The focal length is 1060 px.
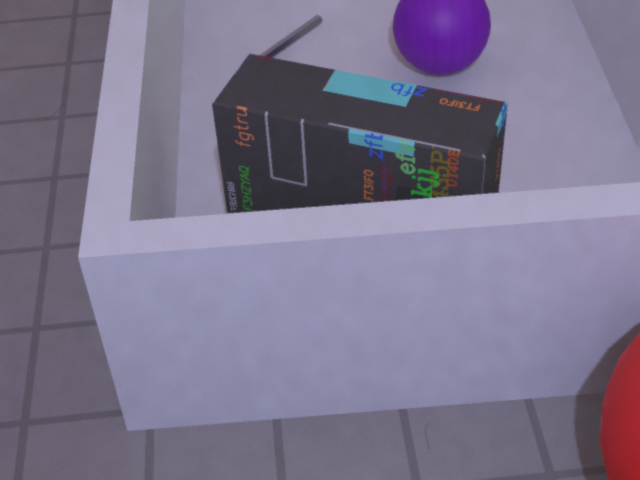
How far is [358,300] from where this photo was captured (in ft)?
0.946

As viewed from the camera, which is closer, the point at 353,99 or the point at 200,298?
the point at 200,298

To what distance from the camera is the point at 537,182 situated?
391mm

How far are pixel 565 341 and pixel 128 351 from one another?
0.411 ft

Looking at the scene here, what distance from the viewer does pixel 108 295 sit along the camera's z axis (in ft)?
0.920

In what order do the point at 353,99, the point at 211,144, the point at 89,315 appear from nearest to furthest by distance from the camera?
the point at 353,99 → the point at 89,315 → the point at 211,144

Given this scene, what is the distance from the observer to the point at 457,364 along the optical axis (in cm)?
31.1

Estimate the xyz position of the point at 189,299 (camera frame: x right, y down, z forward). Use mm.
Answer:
(-35, 16, 284)

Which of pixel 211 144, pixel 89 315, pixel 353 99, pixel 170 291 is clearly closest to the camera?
pixel 170 291

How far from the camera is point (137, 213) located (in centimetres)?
29.4

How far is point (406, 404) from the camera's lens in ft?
1.058

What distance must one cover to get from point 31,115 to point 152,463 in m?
0.185

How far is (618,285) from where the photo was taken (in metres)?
0.291

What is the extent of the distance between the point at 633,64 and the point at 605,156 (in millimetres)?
36

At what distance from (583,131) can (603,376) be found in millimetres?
125

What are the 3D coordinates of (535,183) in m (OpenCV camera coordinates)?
(0.080, -0.021, 0.391)

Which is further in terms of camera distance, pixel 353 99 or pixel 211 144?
pixel 211 144

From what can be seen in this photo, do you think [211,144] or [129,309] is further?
[211,144]

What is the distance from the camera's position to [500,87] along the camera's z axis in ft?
1.423

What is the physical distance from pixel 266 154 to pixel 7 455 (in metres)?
0.119

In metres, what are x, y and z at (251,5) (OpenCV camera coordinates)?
(-0.031, -0.108, 0.486)

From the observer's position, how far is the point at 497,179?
326 mm

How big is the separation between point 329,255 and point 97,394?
10.3 centimetres
